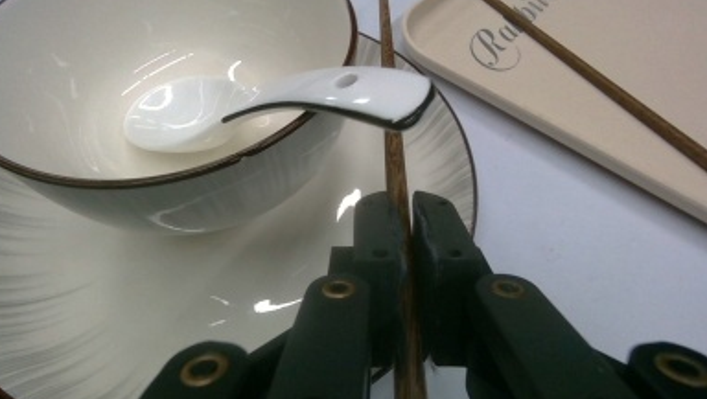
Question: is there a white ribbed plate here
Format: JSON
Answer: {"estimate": true}

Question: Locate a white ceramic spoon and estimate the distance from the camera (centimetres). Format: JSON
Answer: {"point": [277, 94], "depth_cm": 10.8}

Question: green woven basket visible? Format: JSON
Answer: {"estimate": false}

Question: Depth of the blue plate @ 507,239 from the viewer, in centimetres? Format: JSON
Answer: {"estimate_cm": null}

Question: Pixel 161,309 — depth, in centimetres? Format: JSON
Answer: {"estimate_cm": 14.5}

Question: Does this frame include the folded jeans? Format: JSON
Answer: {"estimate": false}

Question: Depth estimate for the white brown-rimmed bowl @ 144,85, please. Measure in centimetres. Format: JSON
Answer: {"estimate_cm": 16.3}

